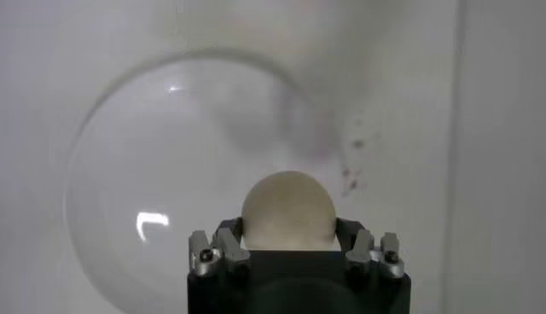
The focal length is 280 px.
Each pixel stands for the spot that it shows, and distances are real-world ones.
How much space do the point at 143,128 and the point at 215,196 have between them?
0.376ft

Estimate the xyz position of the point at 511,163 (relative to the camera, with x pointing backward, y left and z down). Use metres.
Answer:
(-0.377, -0.321, 0.007)

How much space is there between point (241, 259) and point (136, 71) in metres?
0.278

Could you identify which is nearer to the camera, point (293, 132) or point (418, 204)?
point (293, 132)

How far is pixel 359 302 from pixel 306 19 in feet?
1.119

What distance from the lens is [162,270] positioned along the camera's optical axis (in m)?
0.331

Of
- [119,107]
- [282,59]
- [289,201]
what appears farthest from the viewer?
[282,59]

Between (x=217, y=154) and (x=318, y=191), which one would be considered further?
(x=217, y=154)

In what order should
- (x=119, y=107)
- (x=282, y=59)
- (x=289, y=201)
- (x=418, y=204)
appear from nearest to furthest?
(x=289, y=201) → (x=119, y=107) → (x=282, y=59) → (x=418, y=204)

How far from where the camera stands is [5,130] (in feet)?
0.987

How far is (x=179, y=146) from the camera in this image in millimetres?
331

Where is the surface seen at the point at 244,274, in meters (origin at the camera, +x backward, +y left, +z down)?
(-0.143, 0.016, 0.060)

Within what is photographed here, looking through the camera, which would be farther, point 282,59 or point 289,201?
point 282,59

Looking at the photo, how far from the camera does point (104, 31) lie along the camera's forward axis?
31.7cm

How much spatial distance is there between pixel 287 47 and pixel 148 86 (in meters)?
0.176

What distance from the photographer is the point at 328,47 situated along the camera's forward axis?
368 mm

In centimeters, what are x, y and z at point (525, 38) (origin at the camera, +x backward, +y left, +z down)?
(-36.7, -32.9, -15.8)

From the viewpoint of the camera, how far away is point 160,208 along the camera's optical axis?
0.329m

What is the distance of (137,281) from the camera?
1.068 feet

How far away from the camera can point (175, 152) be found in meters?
0.331

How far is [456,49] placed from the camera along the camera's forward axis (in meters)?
0.407

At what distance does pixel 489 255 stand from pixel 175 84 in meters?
0.470

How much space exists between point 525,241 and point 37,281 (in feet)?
2.026
